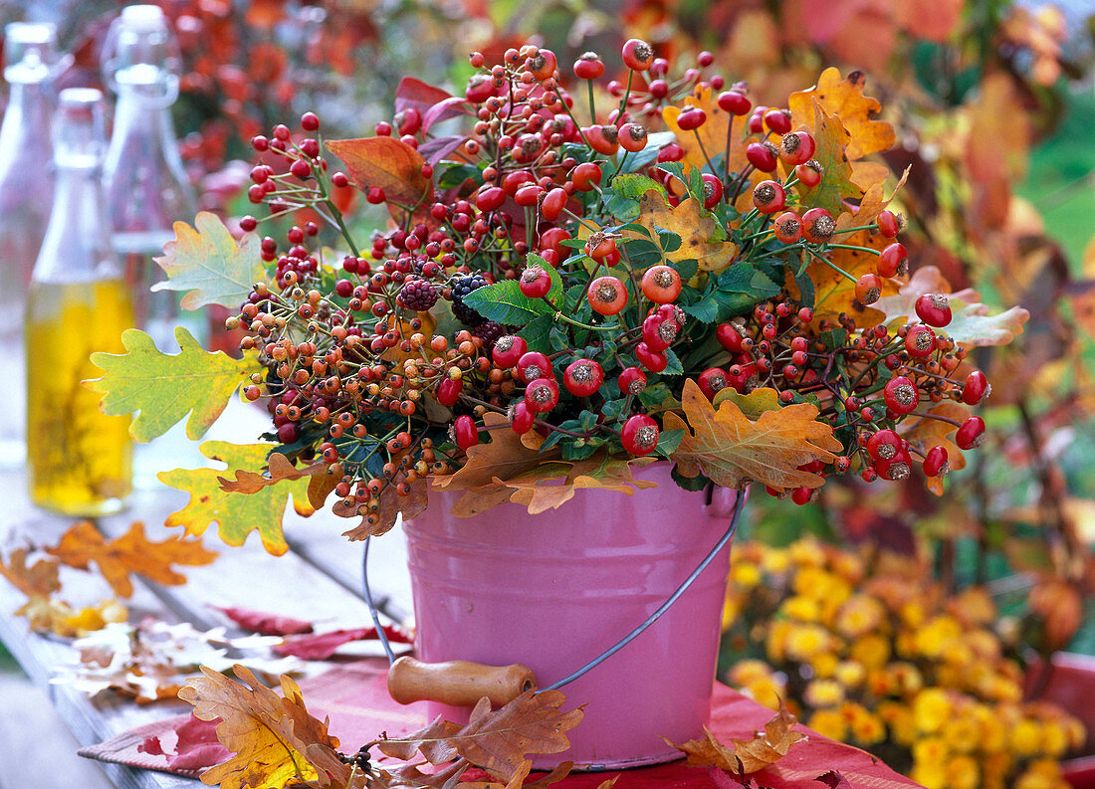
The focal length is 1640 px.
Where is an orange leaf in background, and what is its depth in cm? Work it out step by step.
Pixel: (129, 556)
Edges: (46, 549), (215, 558)
Span in the image = sqrt((215 - 46)^2 + (558 - 549)^2) = 169 px
Physical span: about 10.5 cm
Depth = focal length * physical span / span in the image = 1640 * 10.5 / 169 = 101.9 cm
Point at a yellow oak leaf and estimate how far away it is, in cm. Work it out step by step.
Pixel: (749, 442)
Edges: (666, 429), (834, 456)
Span in the image = sqrt((834 - 666)^2 + (456 - 429)^2) = 170 px
Physical span: about 7.4 cm
Depth = focal length * physical span / span in the image = 1640 * 7.4 / 170 = 71.4 cm
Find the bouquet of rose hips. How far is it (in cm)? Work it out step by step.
Pixel: (602, 295)
Edges: (168, 283), (1016, 308)
Span in the image = sqrt((1016 - 168)^2 + (308 - 283)^2) = 848 px
Physical span: about 38.4 cm
Depth = focal length * physical span / span in the image = 1640 * 38.4 / 848 = 74.3 cm
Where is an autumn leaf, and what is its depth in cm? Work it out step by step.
Pixel: (494, 734)
Edges: (371, 745), (581, 716)
Span in the image = sqrt((581 - 371)^2 + (745 - 716)^2) = 212 px
Physical span: about 9.6 cm
Depth = focal length * physical span / span in the image = 1640 * 9.6 / 212 = 74.3 cm
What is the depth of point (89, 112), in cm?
120.4
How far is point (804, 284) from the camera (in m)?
0.754
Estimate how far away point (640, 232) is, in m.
0.720
